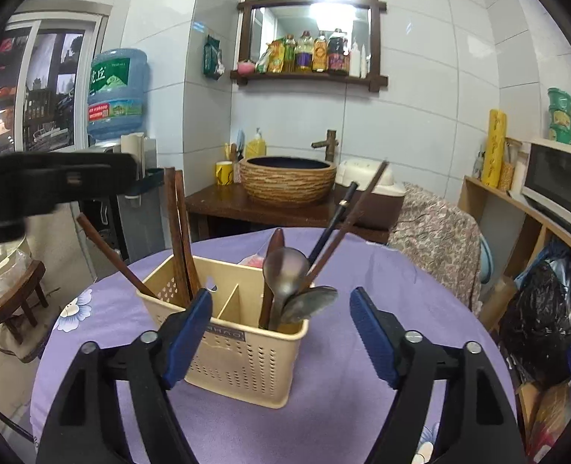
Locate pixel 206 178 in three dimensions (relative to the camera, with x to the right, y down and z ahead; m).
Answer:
(-0.373, -0.254, 1.021)

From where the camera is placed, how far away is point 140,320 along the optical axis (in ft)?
0.98

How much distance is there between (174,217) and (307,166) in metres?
0.91

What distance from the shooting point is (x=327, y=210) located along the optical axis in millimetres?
811

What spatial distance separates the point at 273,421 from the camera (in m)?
0.19

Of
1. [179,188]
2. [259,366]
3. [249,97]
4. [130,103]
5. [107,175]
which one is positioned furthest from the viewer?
[249,97]

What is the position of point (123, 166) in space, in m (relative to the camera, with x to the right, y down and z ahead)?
(-0.070, -0.028, 0.078)

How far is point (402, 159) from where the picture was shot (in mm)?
988

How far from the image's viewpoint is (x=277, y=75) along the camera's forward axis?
889 millimetres

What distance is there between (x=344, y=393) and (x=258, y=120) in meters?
1.17

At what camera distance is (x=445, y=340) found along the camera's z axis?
0.28 metres

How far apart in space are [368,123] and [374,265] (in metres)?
0.79

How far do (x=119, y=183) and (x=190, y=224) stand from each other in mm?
942

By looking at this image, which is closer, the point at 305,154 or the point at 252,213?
the point at 252,213

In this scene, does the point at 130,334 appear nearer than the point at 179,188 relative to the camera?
No

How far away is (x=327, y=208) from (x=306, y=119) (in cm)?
51.0

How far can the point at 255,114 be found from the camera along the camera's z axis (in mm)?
1076

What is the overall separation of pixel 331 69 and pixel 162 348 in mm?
1074

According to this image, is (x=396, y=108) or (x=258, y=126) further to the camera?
(x=258, y=126)

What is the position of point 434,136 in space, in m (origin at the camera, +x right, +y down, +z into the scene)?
(0.740, -0.470, 0.890)

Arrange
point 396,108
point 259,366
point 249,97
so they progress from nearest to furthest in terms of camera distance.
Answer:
point 259,366 → point 396,108 → point 249,97

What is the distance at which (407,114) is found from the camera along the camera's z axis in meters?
0.89

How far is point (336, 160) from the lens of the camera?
1081 mm
